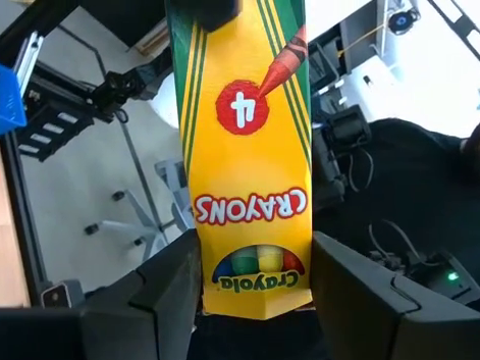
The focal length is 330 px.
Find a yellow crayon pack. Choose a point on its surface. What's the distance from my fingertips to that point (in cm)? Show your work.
Where the fingertips would meet: pixel (252, 244), depth ≈ 11.0 cm
Yellow crayon pack: pixel (241, 64), depth ≈ 9.0 cm
Forward = object depth - fingertip depth = 9.0 - 11.0 = -2.0 cm
Right of the fingertips ≈ -0.5 cm
Down from the fingertips ≈ -5.2 cm
Straight-line distance = sqrt(forward^2 + right^2 + down^2) = sqrt((-2.0)^2 + (-0.5)^2 + (-5.2)^2) = 5.6 cm
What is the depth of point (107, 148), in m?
2.298
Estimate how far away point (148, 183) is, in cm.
250.6
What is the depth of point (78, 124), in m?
0.767
